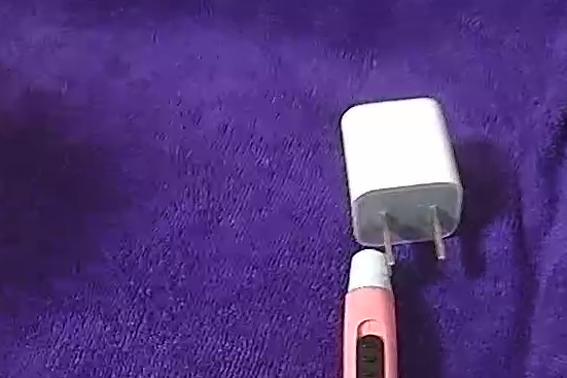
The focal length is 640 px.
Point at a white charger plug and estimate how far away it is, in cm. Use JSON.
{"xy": [398, 149], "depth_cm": 15.6}
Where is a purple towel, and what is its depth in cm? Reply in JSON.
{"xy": [107, 219], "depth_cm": 18.3}
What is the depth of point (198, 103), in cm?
20.5
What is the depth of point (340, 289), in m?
0.165
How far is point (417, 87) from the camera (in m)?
0.195
